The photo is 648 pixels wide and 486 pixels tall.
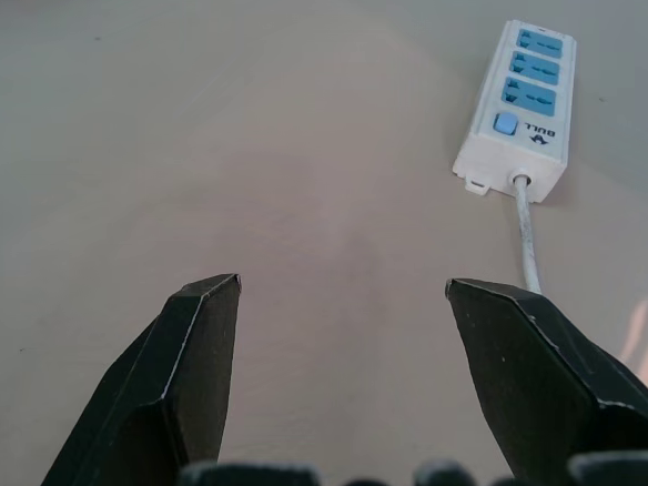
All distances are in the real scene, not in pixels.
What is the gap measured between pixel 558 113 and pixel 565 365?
251 mm

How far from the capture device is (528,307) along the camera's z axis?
7.3 centimetres

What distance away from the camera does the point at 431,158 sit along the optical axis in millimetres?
285

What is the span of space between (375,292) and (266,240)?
6.2cm

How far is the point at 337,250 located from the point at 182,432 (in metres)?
0.17

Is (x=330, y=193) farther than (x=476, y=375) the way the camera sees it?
Yes

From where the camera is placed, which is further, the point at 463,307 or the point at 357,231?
the point at 357,231

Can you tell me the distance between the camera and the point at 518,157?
0.25m

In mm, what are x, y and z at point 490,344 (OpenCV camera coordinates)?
(32, 19, 84)

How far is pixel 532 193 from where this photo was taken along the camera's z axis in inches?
10.34

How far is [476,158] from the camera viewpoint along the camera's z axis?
10.29 inches

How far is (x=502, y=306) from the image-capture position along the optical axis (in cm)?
7.8

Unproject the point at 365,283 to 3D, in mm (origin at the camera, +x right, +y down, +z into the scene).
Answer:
(20, 20, 213)

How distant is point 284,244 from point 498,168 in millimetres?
135

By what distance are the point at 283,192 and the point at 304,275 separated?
0.06 meters

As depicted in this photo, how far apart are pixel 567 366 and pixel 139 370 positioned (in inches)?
2.42

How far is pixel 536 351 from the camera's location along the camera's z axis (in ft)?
0.22

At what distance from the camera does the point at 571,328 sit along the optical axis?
6.9cm

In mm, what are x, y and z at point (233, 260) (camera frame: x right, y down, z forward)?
(-44, 8, 214)

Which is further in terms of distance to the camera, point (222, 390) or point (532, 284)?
point (532, 284)

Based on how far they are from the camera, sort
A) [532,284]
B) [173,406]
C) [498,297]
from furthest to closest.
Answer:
[532,284]
[498,297]
[173,406]

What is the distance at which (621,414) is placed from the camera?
0.193ft

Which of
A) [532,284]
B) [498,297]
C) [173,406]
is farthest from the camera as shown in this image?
[532,284]
